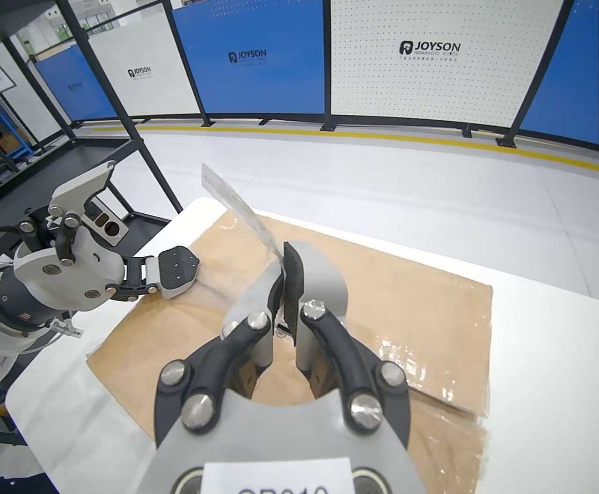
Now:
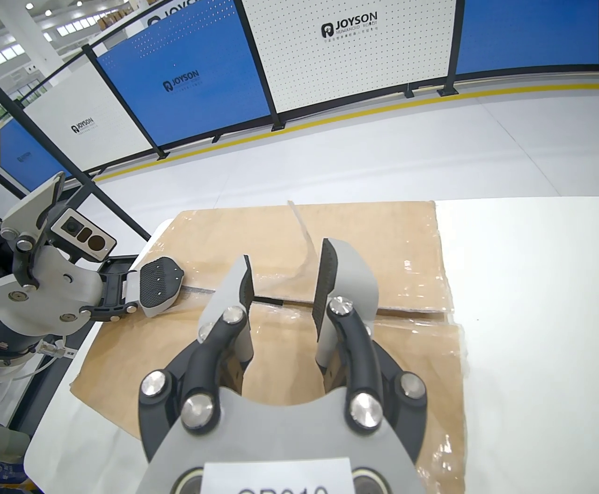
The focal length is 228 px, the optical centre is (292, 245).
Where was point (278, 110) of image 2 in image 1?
[332, 112]
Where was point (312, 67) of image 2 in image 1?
[379, 79]
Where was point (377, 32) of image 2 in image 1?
[455, 64]
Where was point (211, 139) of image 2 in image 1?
[259, 121]
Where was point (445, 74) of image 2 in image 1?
[509, 125]
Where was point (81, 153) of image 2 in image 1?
[131, 99]
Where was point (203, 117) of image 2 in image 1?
[257, 97]
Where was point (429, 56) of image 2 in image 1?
[499, 103]
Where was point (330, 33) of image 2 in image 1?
[408, 52]
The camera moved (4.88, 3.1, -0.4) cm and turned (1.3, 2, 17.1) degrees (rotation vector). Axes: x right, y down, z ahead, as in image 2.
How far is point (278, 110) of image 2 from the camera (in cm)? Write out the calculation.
Same point in image 1: (332, 112)
Lens distortion: small
Without the rotation = (332, 112) rotated by (-1.3, -2, -17.1) degrees = (284, 115)
Disparity in x = 284 − 278 = 6 px, too small to triangulate
Estimated depth ≈ 217.8 cm
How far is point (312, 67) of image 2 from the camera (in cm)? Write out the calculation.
Same point in image 1: (379, 79)
Lens distortion: too large to triangulate
Estimated depth ≈ 183.2 cm
